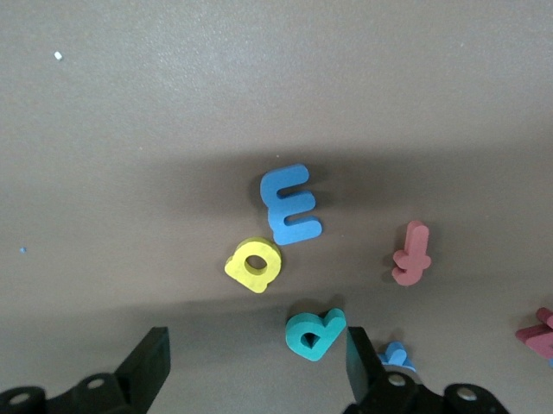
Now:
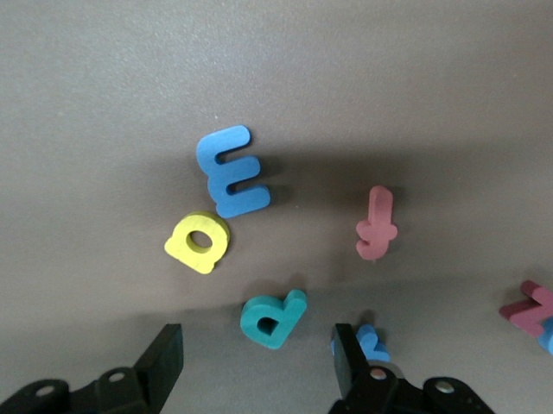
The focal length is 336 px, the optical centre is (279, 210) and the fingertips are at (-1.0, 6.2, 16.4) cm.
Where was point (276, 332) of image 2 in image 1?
[316, 346]
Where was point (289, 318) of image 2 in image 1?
[329, 334]
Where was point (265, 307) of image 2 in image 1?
[309, 324]
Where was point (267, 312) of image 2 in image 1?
[310, 328]
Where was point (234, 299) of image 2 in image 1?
[280, 314]
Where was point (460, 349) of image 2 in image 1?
[478, 366]
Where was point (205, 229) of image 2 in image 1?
[262, 254]
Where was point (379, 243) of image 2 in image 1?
[414, 271]
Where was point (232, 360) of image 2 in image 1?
[274, 368]
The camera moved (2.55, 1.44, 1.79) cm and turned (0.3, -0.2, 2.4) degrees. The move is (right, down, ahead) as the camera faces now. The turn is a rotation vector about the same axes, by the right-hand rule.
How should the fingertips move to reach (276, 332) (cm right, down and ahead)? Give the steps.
Same point in image 1: (316, 346)
Lens distortion: small
Without the rotation = (316, 346) rotated by (-0.3, 0.2, -2.4) degrees = (323, 346)
Parallax in x = 323 - 276 = 47 px
Pixels from centre = 323 - 279 = 44 px
Depth = (focal length × move right - pixels from centre × move ahead) / parallax = (336 × 2.55 - 44 × 1.79) / 47 = (856.8 - 78.76) / 47 = 778.04 / 47 = 16.6 cm
Right of the camera = (x - centre x) × depth / focal length = (276 - 279) × 16.6 / 336 = -0.1 cm
Down from the camera = (y - centre y) × depth / focal length = (332 - 210) × 16.6 / 336 = 6.0 cm
From the fingertips = (right, down, depth) - fingertips = (-0.1, 6.0, 16.6) - (-1.0, 6.2, 16.4) = (0.9, -0.2, 0.2) cm
Between the fingers? yes
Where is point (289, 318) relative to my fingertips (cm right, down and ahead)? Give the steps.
Same point in image 1: (329, 334)
Lens distortion: small
Without the rotation = (329, 334) rotated by (-0.3, 0.2, -2.4) degrees = (335, 334)
Parallax in x = 335 - 289 = 46 px
Pixels from centre = 335 - 279 = 56 px
Depth = (focal length × move right - pixels from centre × move ahead) / parallax = (336 × 2.55 - 56 × 1.79) / 46 = (856.8 - 100.24) / 46 = 756.56 / 46 = 16.4 cm
Right of the camera = (x - centre x) × depth / focal length = (289 - 279) × 16.4 / 336 = 0.5 cm
Down from the camera = (y - centre y) × depth / focal length = (318 - 210) × 16.4 / 336 = 5.3 cm
From the fingertips = (right, down, depth) - fingertips = (0.5, 5.3, 16.4) - (-1.0, 6.2, 16.4) = (1.5, -0.9, 0.0) cm
Between the fingers? yes
